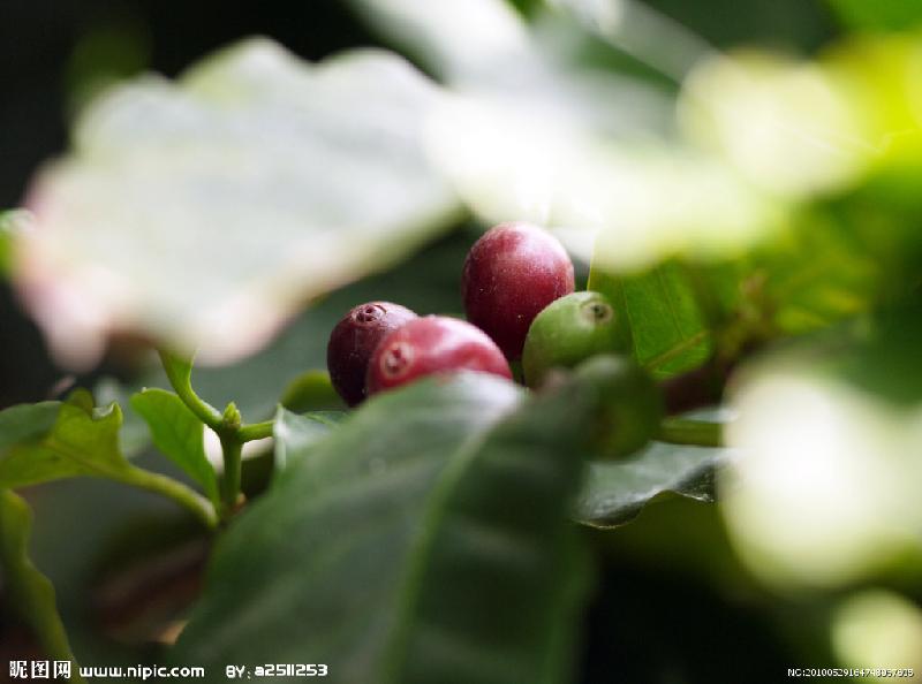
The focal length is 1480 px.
The out-of-focus white leaf at (229, 198) — depth (m)? -> The out-of-focus white leaf at (229, 198) sits about 0.133 m away.
how far past the red coffee cherry at (432, 352) is the coffee berry cluster at (492, 326), depth-wise
Answer in m. -> That's about 0.026 m.
Would the large dark green leaf at (412, 544) be more than 0.3 m from the camera in this shot? Answer yes or no. -> no
How far back from the lens is the green coffee cherry at (572, 334) (m)? -> Roughly 0.164 m.
Distance of the surface at (549, 162) from the lens (m)? -> It's 0.126 m away.
Quick one: depth of the surface at (663, 115) (m)? -> 0.134 m, roughly.
How far back from the lens is the surface at (817, 194) (m)? -> It's 0.129 m away.
